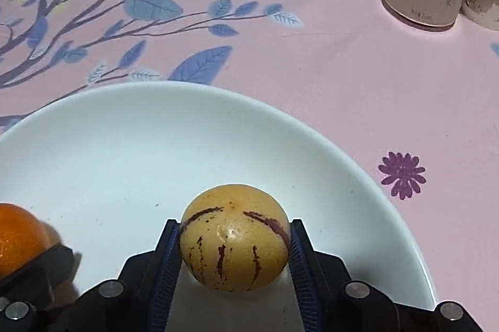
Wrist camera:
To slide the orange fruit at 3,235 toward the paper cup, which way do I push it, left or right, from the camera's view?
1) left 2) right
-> 2
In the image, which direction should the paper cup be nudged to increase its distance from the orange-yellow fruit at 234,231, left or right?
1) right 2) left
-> 1
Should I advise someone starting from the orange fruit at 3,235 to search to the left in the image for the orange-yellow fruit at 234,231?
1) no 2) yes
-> 1
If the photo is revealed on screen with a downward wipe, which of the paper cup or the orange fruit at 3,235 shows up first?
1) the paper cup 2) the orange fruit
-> 1
